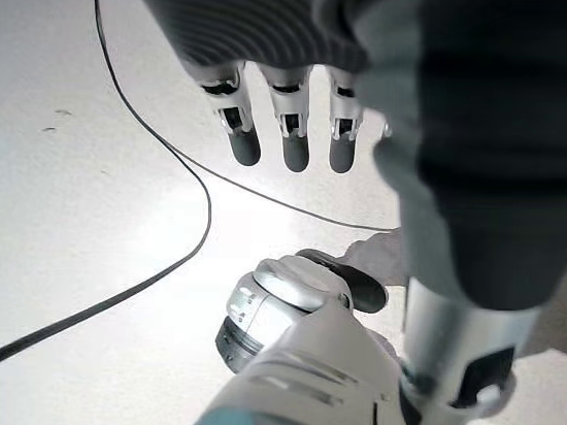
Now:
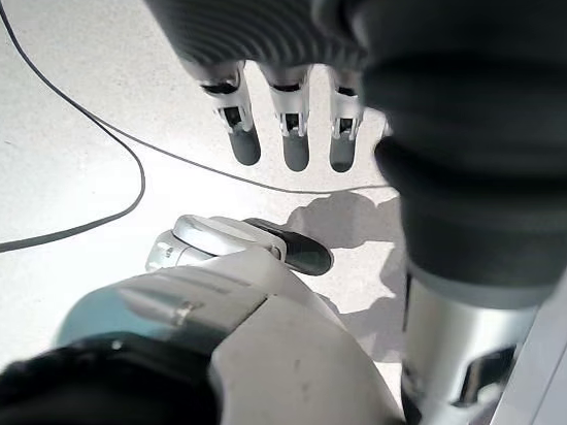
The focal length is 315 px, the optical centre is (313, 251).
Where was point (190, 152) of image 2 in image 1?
[257, 185]
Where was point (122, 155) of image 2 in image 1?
[195, 186]
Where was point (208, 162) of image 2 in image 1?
[273, 194]
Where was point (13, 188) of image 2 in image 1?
[104, 211]
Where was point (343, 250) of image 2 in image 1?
[398, 287]
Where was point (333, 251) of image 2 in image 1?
[388, 288]
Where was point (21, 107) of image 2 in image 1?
[116, 141]
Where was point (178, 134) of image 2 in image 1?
[248, 168]
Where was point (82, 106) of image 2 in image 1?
[168, 142]
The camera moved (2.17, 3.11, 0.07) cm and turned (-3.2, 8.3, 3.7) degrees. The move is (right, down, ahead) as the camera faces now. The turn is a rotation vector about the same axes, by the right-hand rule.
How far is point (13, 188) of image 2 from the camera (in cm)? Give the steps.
Match in image 1: (104, 211)
Lens distortion: too large to triangulate
Depth ≈ 66.5 cm
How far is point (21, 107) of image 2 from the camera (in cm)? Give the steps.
Match in image 1: (116, 141)
Lens distortion: too large to triangulate
Depth ≈ 64.6 cm
